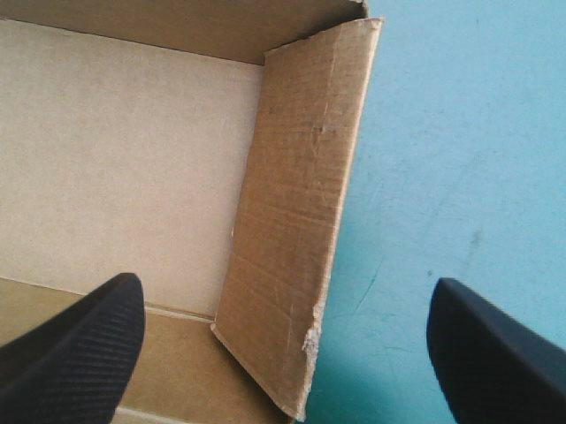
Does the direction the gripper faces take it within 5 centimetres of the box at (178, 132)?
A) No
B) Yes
A)

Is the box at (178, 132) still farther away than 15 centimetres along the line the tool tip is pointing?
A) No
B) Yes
B)

